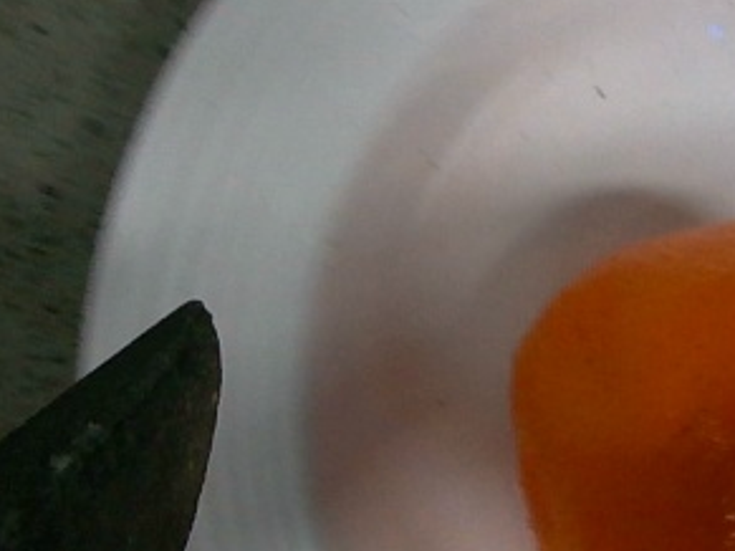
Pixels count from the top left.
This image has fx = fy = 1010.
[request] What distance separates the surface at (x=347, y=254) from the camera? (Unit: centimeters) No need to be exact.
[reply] About 17 centimeters.
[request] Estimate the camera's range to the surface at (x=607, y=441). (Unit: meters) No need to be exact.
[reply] Depth: 0.13 meters.
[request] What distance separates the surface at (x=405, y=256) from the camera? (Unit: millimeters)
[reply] 175 millimeters, roughly.
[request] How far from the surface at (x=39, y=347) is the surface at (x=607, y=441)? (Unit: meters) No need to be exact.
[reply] It's about 0.10 meters.
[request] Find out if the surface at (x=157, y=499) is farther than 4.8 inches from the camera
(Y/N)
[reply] N.
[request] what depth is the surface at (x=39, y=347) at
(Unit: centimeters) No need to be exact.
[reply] Roughly 18 centimeters from the viewpoint.
